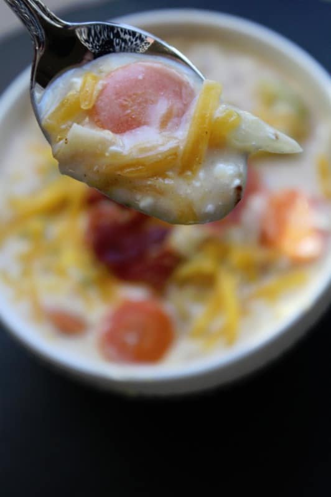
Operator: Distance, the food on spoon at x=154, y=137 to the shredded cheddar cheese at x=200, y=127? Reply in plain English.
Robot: Between the food on spoon at x=154, y=137 and the shredded cheddar cheese at x=200, y=127, the distance is 13 millimetres.
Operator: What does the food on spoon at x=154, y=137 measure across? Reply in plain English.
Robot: A gripper closing on the food on spoon at x=154, y=137 needs an opening of about 34 millimetres.
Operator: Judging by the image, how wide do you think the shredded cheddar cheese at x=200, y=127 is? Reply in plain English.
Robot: The shredded cheddar cheese at x=200, y=127 is approximately 5 millimetres in width.
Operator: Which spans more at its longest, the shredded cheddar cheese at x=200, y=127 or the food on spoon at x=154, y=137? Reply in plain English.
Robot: Physically, out of the food on spoon at x=154, y=137 and the shredded cheddar cheese at x=200, y=127, the larger is the food on spoon.
